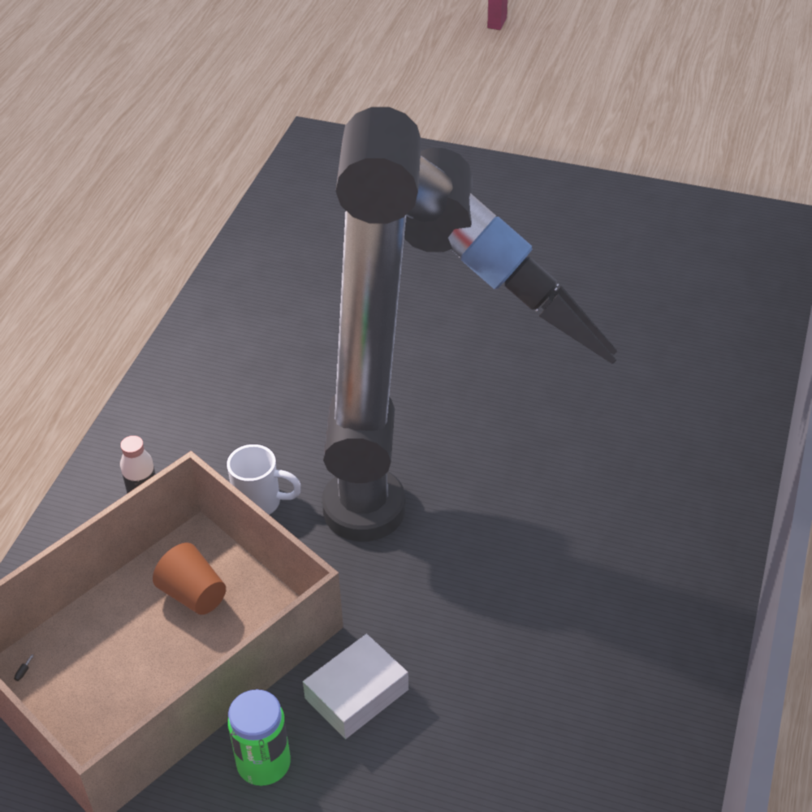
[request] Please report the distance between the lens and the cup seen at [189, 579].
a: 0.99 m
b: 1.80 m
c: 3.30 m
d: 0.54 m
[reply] b: 1.80 m
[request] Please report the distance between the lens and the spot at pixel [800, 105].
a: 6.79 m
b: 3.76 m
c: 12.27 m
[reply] b: 3.76 m
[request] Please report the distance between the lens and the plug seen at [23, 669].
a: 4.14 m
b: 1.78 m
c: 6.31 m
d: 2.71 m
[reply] b: 1.78 m
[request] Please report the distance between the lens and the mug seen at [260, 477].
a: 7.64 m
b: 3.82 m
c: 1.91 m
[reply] c: 1.91 m
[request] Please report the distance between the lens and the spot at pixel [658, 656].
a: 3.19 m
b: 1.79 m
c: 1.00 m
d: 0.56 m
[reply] b: 1.79 m
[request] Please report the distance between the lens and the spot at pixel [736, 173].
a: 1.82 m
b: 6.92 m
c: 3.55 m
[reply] c: 3.55 m
